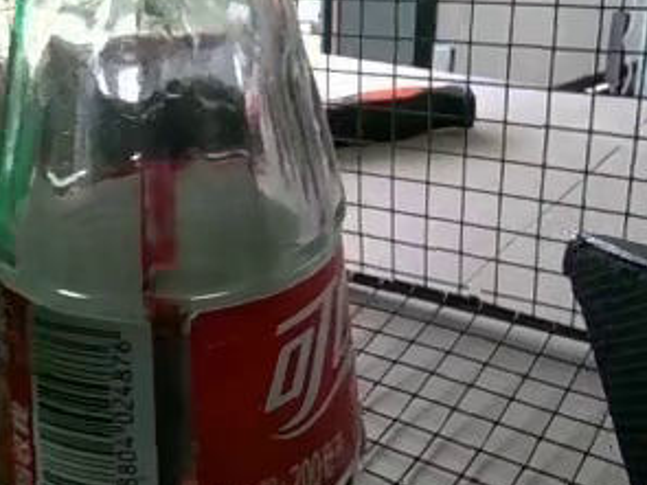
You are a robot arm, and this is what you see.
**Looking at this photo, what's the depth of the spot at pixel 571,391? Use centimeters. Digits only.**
28.4

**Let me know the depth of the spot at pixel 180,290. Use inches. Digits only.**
4.0

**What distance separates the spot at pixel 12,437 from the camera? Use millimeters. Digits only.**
111

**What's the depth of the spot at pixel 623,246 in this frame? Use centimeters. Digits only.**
10.0

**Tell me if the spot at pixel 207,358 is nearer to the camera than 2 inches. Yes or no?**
no

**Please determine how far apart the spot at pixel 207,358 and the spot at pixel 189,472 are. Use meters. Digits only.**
0.016

